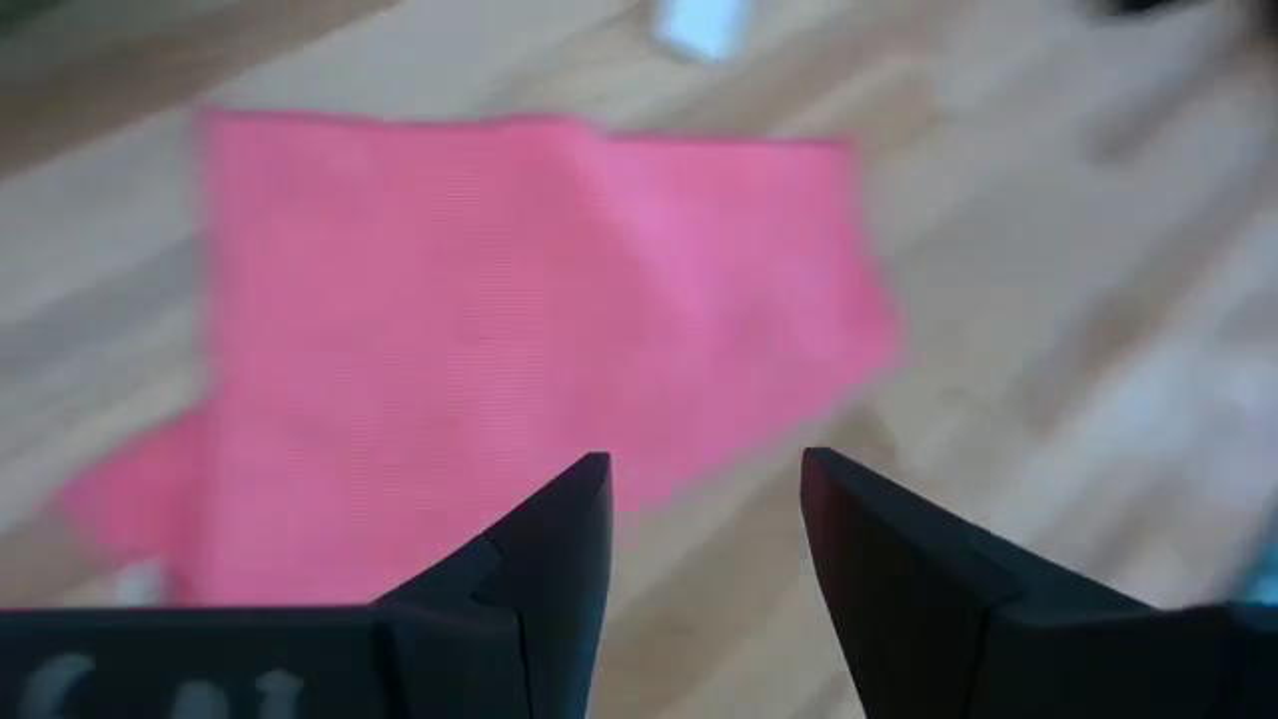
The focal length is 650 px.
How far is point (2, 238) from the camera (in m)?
0.220
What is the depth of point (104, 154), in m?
0.232
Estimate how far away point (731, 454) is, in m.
0.295
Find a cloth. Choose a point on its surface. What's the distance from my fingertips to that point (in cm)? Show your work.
Where the fingertips would meet: at (705, 480), depth ~ 11.0 cm
Cloth: at (540, 318), depth ~ 27.4 cm
Forward = object depth - fingertip depth = 27.4 - 11.0 = 16.4 cm
Right of the fingertips ~ -5.4 cm
Down from the fingertips ~ -3.9 cm
Total distance = sqrt(forward**2 + right**2 + down**2) = sqrt(16.4**2 + (-5.4)**2 + (-3.9)**2) = 17.7 cm
